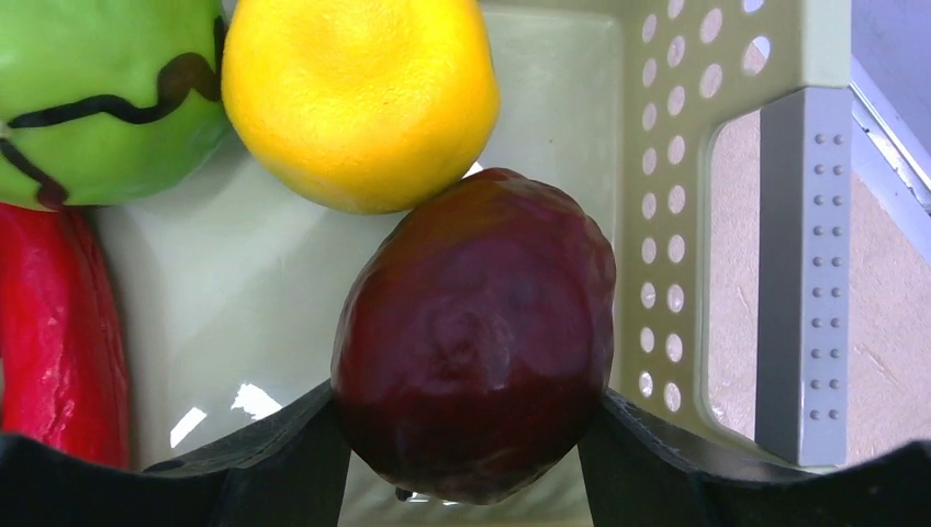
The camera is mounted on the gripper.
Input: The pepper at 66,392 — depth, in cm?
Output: 12.9 cm.
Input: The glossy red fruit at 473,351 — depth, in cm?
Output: 9.4 cm.
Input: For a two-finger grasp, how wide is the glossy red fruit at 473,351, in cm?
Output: 6.1 cm.
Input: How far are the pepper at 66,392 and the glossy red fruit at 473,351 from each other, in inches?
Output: 4.7 in.
